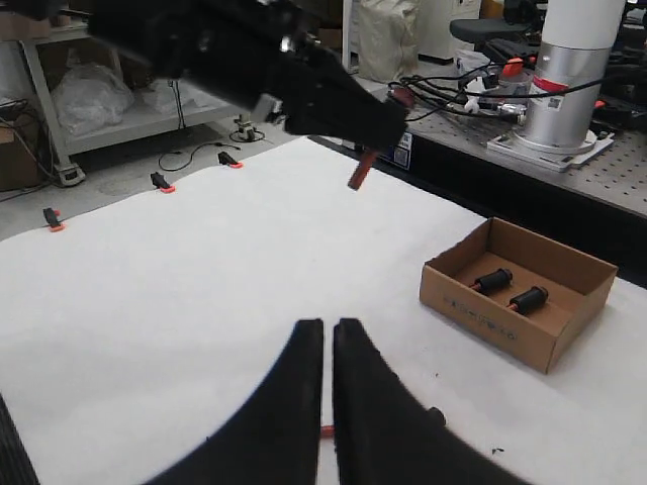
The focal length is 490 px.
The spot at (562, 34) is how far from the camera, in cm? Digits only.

66.1

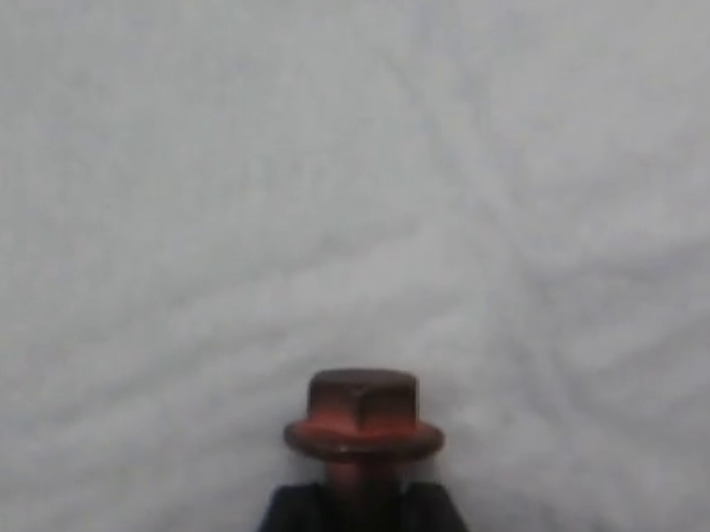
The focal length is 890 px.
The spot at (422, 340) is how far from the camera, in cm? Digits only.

12.6

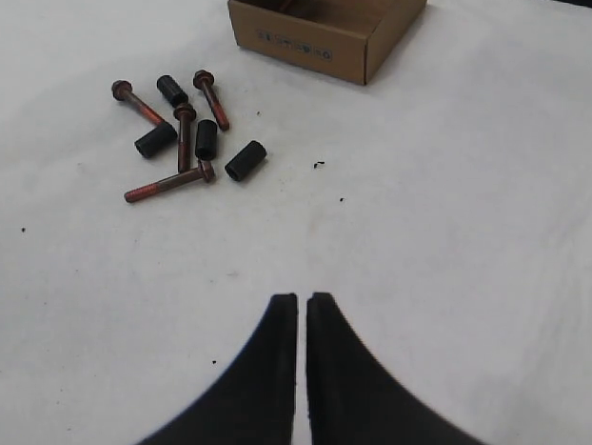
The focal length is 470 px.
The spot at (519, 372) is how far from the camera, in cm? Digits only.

27.4

